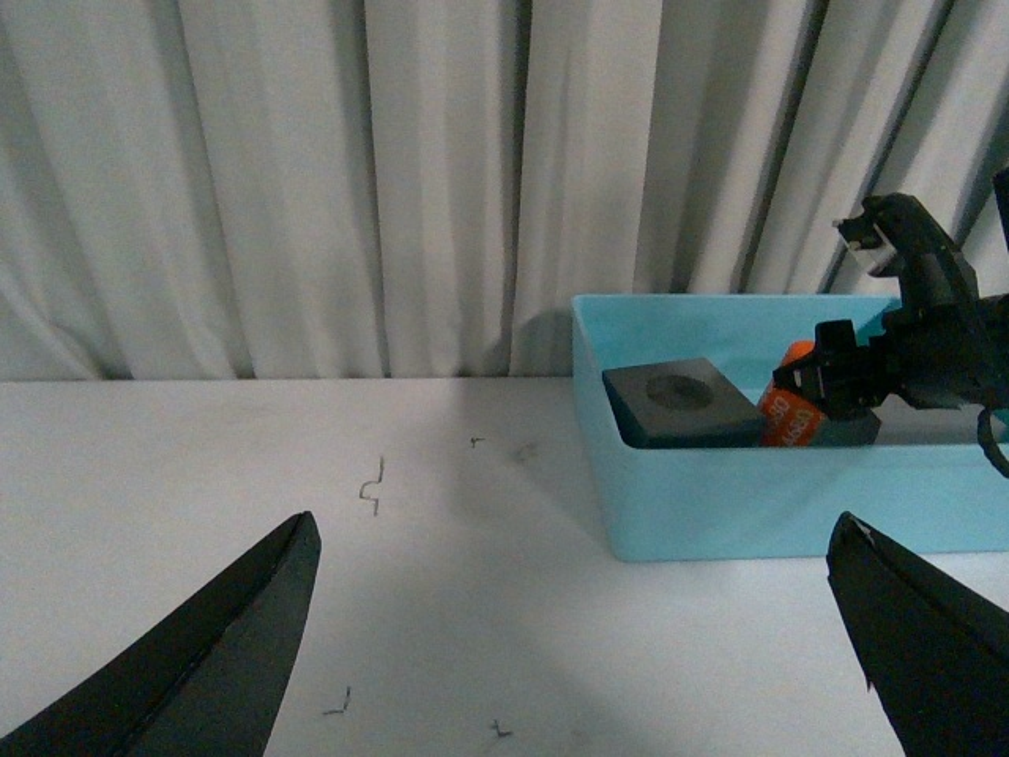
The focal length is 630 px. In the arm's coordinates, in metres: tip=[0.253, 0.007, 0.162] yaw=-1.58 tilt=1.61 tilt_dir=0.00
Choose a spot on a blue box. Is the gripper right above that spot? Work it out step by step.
Blue box: at (673, 503)
Where the gripper would land: below the picture
Gap right in the picture ≈ 0.104 m
Gap up in the picture ≈ 0.237 m
Picture right, in the arm's axes = (cos(yaw), sin(yaw)) = (cos(-1.58), sin(-1.58)) = (-0.009, -1.000)
Picture up, in the arm's axes = (-sin(yaw), cos(yaw)) = (1.000, -0.009)
Move = gap right × picture right + gap up × picture up = 0.104 × (-0.009, -1.000) + 0.237 × (1.000, -0.009) = (0.236, -0.106) m
Goal = tip + move = (0.253, 0.007) + (0.236, -0.106) = (0.489, -0.099) m
Length of the move = √(0.236² + (-0.106)²) = 0.259 m
Lined up (within 0.02 m)? 0.259 ≥ 0.02, so no
